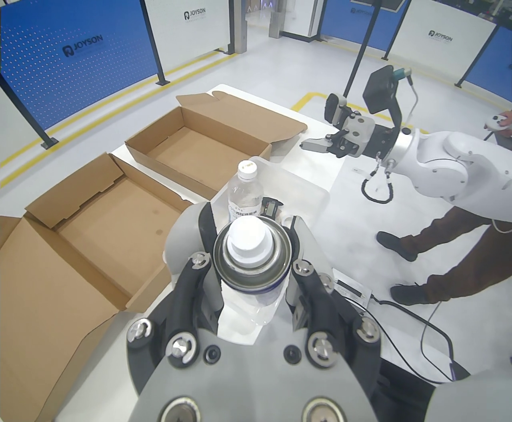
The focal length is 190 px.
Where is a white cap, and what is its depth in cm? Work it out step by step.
Position in the image: (249, 237)
Edges: (250, 215), (250, 267)
Size in the image = 267 - 215 = 52 px
Actual size: about 2.7 cm
Distance from the camera = focal length * actual size / size in the image = 190 * 2.7 / 52 = 9.9 cm
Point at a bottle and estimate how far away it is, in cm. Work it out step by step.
Position in the image: (244, 188)
Edges: (228, 191), (263, 190)
Size in the image = sqrt((263 - 228)^2 + (191 - 190)^2) = 35 px
Actual size: about 6.0 cm
Distance from the camera = focal length * actual size / size in the image = 190 * 6.0 / 35 = 32.6 cm
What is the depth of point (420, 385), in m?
0.586
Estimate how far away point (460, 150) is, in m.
0.265
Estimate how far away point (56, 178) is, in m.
1.485
